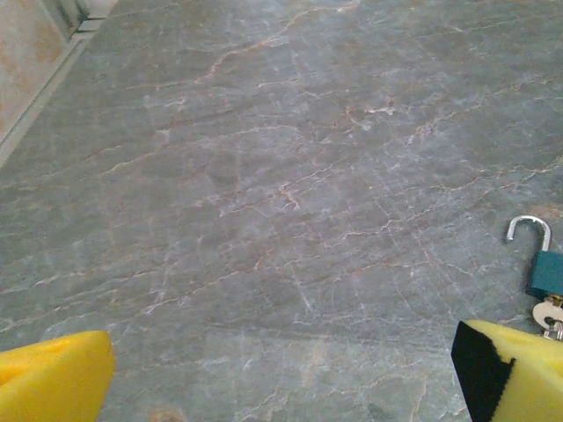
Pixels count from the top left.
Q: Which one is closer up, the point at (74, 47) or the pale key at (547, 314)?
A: the pale key at (547, 314)
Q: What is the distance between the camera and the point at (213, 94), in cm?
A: 29.5 cm
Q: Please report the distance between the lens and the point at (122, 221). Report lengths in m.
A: 0.226 m
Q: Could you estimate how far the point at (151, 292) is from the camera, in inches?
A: 7.7 in
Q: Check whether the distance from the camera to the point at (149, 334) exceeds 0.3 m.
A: no
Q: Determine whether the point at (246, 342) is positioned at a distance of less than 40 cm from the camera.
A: yes
